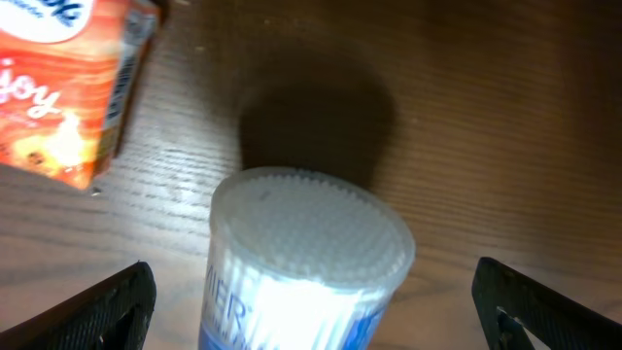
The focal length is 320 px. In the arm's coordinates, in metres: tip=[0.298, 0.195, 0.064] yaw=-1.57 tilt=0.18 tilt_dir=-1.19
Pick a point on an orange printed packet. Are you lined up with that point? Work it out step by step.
Orange printed packet: at (72, 40)
Where the gripper would land: (307, 289)
Error right in the picture ≈ -0.069 m
Error up in the picture ≈ 0.070 m
Picture right, in the arm's axes = (cos(yaw), sin(yaw)) = (cos(-1.57), sin(-1.57)) = (0.001, -1.000)
Picture up, in the arm's axes = (-sin(yaw), cos(yaw)) = (1.000, 0.001)
Move = error right × picture right + error up × picture up = -0.069 × (0.001, -1.000) + 0.070 × (1.000, 0.001) = (0.070, 0.069) m
Target = tip + move = (0.298, 0.195) + (0.070, 0.069) = (0.368, 0.264) m
Distance to move = √(0.070² + 0.069²) = 0.098 m
Lined up (within 0.02 m)? 0.098 ≥ 0.02, so no
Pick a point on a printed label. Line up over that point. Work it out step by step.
Printed label: at (42, 20)
Where the gripper would land: (307, 289)
Error right in the picture ≈ -0.076 m
Error up in the picture ≈ 0.076 m
Picture right, in the arm's axes = (cos(yaw), sin(yaw)) = (cos(-1.57), sin(-1.57)) = (0.001, -1.000)
Picture up, in the arm's axes = (-sin(yaw), cos(yaw)) = (1.000, 0.001)
Move = error right × picture right + error up × picture up = -0.076 × (0.001, -1.000) + 0.076 × (1.000, 0.001) = (0.076, 0.076) m
Target = tip + move = (0.298, 0.195) + (0.076, 0.076) = (0.374, 0.271) m
Distance to move = √(0.076² + 0.076²) = 0.107 m
Lined up to begin with (within 0.02 m)? 0.107 ≥ 0.02, so no
